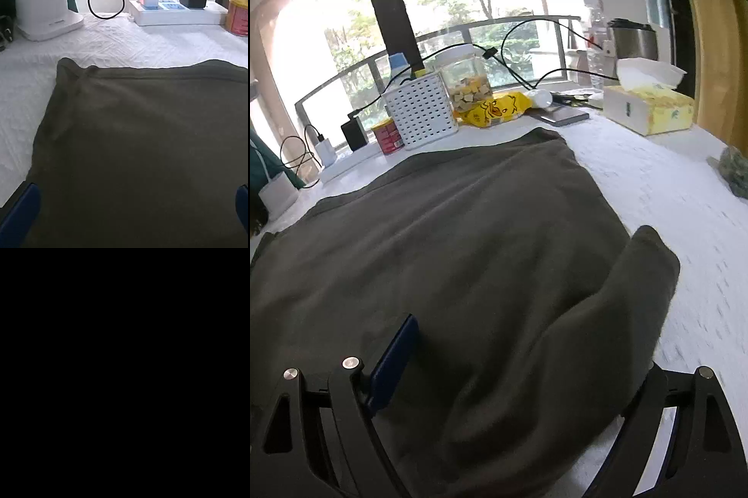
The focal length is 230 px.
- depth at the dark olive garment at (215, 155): 18.0 cm.
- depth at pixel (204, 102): 22.2 cm.
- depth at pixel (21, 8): 31.3 cm.
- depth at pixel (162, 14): 35.7 cm.
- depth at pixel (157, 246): 13.1 cm.
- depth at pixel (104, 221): 14.3 cm.
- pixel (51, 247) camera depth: 13.0 cm.
